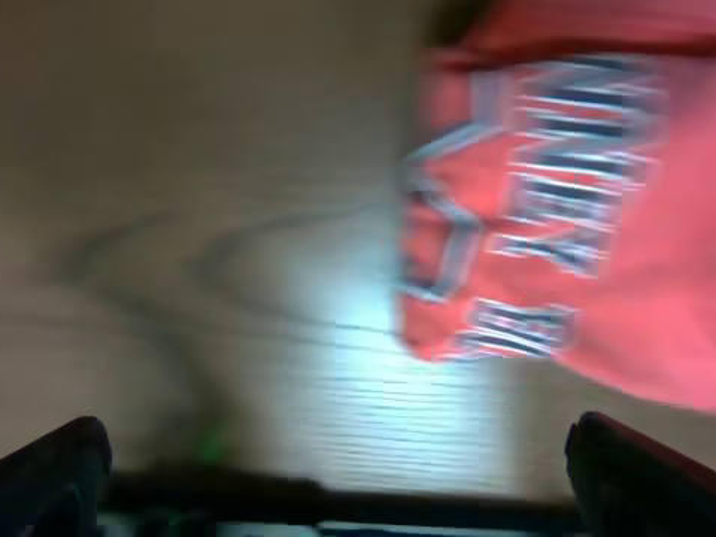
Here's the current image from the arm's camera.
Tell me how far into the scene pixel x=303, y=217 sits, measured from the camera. 0.275 meters
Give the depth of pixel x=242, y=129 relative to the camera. 0.261 meters
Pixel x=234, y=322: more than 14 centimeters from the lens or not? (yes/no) yes
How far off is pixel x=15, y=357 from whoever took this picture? 0.317 meters
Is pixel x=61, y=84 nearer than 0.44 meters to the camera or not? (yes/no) yes
